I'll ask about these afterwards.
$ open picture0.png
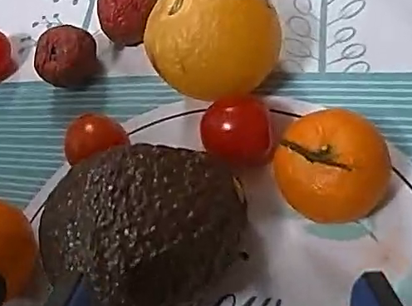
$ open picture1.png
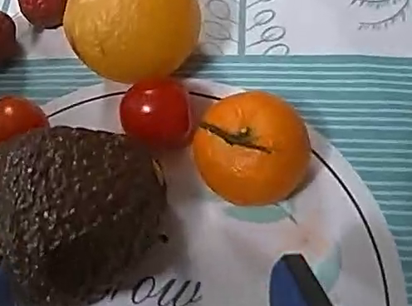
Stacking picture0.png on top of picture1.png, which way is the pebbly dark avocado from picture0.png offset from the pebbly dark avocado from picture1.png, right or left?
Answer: right
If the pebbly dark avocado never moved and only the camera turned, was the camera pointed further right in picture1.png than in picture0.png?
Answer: yes
